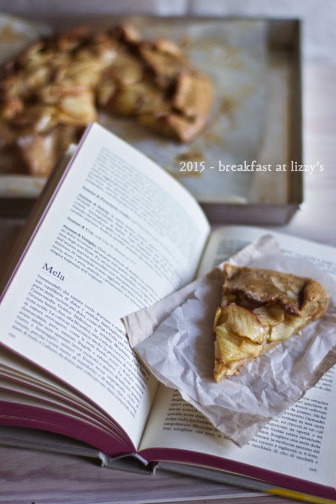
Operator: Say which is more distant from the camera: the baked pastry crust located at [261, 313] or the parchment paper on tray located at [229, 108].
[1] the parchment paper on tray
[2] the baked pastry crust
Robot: [1]
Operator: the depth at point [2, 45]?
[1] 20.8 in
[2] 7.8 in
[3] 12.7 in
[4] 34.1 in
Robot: [4]
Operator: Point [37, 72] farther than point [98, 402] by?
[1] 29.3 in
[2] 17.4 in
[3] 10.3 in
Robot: [3]
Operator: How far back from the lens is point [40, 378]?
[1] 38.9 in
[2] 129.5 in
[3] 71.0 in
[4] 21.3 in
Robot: [4]
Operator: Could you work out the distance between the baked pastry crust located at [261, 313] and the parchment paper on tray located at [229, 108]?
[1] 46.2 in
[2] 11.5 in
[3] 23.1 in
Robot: [2]
